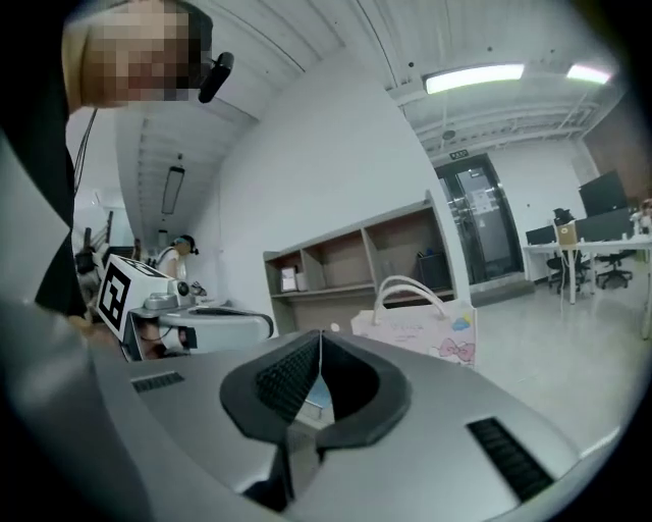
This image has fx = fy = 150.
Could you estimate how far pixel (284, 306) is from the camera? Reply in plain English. Pixel (284, 306) lies at roughly 91.4 cm from the camera.
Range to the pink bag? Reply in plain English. In this image, the depth of the pink bag is roughly 36.0 cm.
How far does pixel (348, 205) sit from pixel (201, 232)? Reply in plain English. The distance of pixel (201, 232) from pixel (348, 205) is about 254.2 cm.
